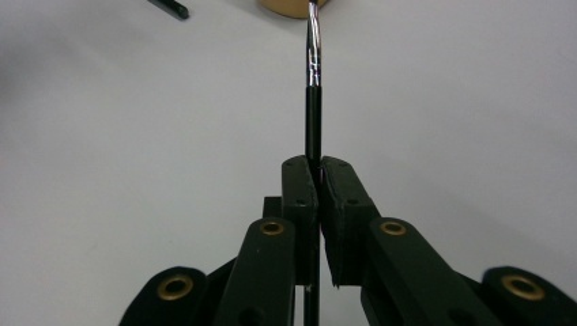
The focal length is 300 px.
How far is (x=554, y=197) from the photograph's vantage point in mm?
166

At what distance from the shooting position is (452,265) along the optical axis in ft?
0.51

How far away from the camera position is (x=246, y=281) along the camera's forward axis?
5.3 cm

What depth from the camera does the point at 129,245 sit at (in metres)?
0.19

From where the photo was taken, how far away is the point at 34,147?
241mm

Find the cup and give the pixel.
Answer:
(293,6)

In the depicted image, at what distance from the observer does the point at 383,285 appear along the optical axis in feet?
0.21

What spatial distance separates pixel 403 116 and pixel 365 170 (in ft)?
0.17

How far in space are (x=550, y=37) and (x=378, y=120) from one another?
0.15m

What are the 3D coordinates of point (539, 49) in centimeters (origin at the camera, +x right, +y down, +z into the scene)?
(18.6, -8.3, 21.7)

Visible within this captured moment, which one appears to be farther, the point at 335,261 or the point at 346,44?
the point at 346,44

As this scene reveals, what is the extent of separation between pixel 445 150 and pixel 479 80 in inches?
2.63

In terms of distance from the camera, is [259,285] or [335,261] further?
[335,261]

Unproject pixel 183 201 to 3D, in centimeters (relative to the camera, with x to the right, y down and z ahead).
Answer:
(-7.0, 2.7, 19.8)

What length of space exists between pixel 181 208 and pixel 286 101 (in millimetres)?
109

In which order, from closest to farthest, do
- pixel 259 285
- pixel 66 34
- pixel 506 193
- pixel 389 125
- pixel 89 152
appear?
pixel 259 285 → pixel 506 193 → pixel 389 125 → pixel 89 152 → pixel 66 34

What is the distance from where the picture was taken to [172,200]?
0.20 meters

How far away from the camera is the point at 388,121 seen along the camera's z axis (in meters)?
0.20
